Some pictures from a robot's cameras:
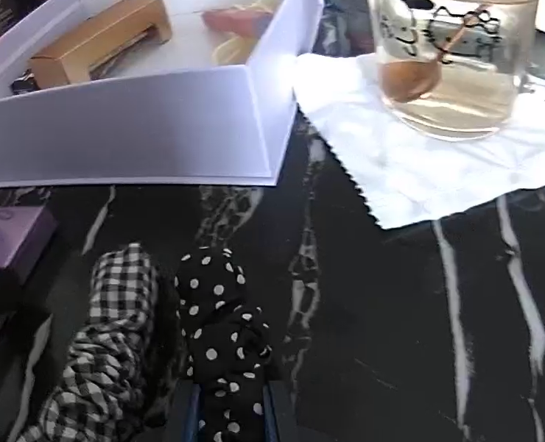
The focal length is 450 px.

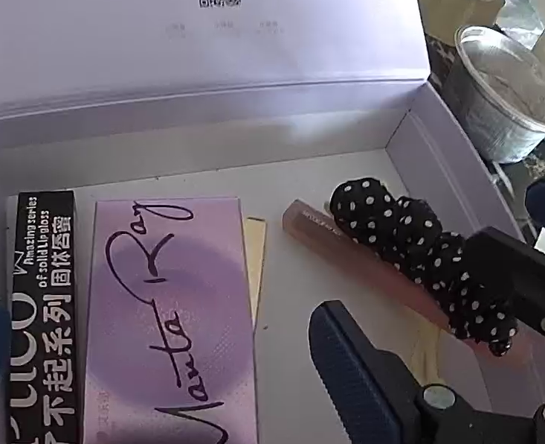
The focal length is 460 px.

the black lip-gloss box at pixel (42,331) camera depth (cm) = 15.1
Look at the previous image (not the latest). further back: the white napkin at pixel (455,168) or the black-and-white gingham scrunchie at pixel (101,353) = white napkin
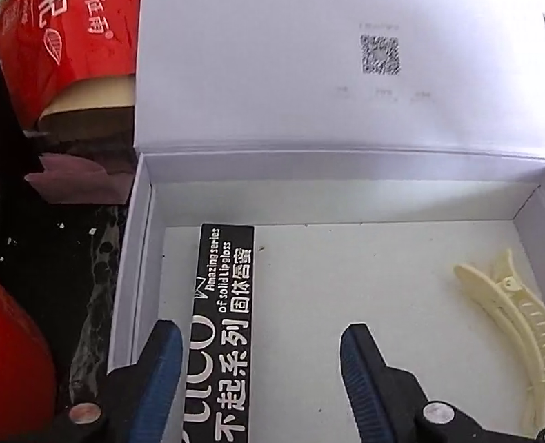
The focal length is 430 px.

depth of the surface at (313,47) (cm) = 18.2
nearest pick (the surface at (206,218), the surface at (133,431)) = surface at (133,431)
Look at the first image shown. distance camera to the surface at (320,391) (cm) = 13.4
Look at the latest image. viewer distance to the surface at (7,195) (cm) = 20.1
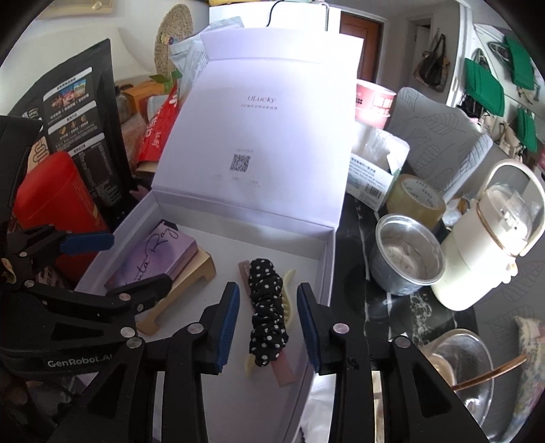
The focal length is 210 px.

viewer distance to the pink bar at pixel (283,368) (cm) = 12.6
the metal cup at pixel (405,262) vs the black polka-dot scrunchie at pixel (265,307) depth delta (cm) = 9.0
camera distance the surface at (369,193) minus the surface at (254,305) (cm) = 14.2
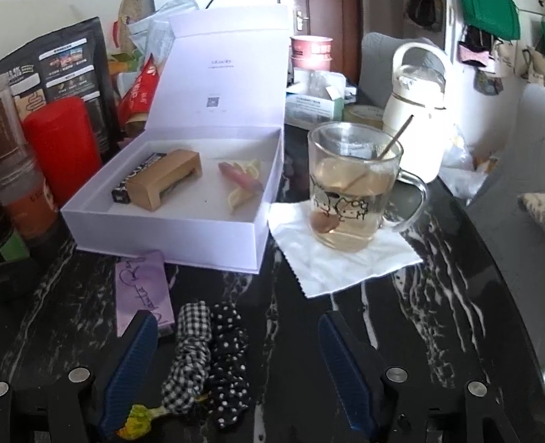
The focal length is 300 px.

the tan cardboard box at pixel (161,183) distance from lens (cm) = 34.9
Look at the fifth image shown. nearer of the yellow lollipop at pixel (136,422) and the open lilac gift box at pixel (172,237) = yellow lollipop
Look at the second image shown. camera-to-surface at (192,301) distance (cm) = 13.7
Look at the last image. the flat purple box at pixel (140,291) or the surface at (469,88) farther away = surface at (469,88)
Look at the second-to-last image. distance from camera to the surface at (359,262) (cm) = 24.1
